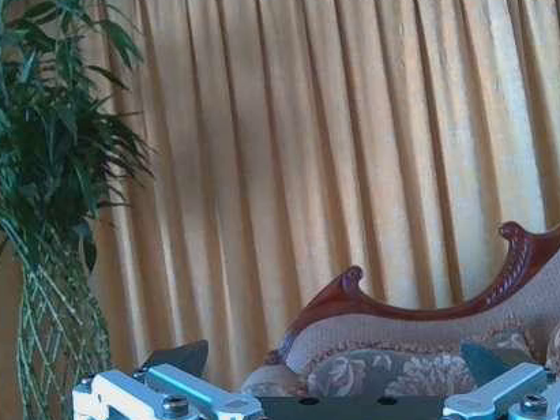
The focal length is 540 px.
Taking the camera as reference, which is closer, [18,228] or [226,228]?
[18,228]

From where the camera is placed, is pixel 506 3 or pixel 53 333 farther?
pixel 506 3

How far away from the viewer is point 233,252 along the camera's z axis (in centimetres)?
249.1

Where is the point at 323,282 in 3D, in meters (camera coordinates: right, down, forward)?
(0.197, 0.327, 2.391)

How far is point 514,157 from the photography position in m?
2.262

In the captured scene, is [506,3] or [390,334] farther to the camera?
[506,3]

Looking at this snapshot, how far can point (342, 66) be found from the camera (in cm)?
242.8

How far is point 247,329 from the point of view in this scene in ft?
8.152

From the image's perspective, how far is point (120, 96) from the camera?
2563 mm

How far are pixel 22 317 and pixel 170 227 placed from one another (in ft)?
2.737

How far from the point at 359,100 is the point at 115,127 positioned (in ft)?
3.493

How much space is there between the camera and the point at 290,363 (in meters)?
1.813

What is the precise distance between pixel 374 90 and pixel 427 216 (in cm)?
60.8

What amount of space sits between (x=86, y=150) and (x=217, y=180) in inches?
30.60

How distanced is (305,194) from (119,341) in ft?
3.647

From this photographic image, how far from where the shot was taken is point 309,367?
162.5cm

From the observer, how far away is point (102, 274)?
2.555 meters

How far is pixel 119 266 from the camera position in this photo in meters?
2.553

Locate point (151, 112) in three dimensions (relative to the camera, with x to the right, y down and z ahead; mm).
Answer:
(-594, -453, 2547)

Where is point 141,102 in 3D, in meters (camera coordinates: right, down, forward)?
(-0.646, -0.499, 2.555)

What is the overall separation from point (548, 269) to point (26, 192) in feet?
5.729
